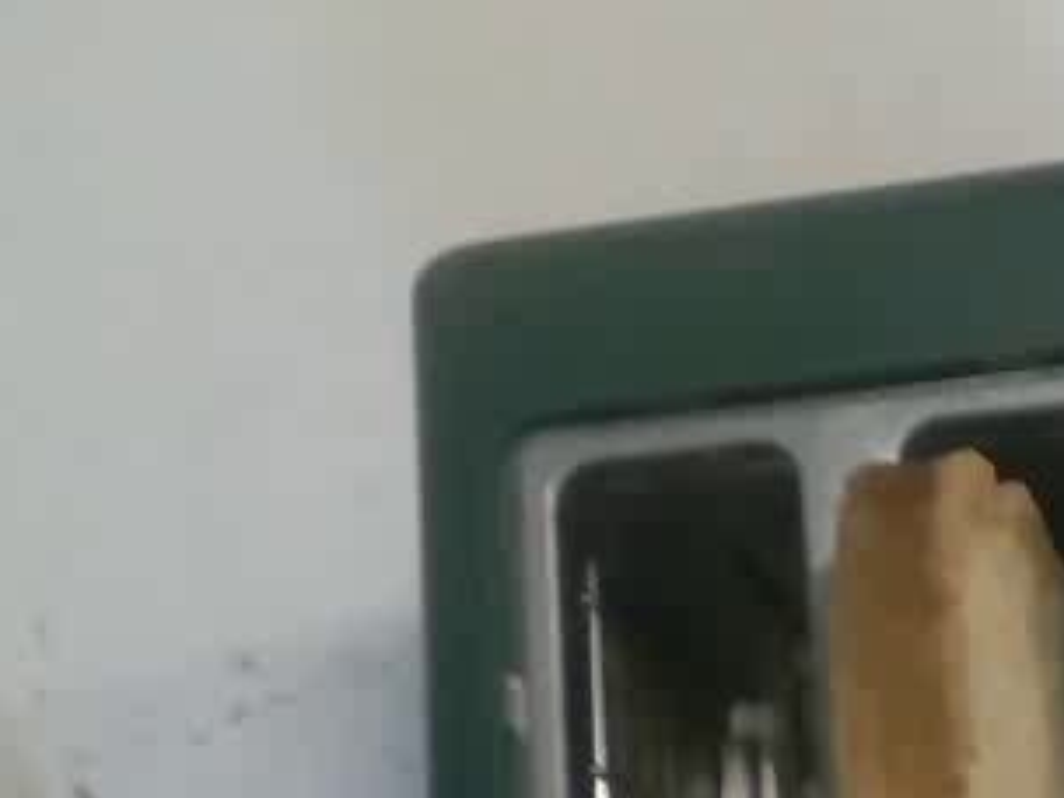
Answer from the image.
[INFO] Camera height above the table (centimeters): 43.2
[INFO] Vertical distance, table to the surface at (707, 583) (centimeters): 11.4
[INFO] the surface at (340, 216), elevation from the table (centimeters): 0.0
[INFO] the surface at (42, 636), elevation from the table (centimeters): 0.0
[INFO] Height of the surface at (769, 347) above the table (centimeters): 15.8
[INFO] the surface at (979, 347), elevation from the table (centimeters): 15.8
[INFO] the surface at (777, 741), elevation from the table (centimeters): 7.4
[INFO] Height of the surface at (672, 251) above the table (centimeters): 15.8
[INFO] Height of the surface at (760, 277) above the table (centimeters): 15.8
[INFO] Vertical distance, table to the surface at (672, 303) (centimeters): 15.8
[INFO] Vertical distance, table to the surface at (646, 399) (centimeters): 15.8
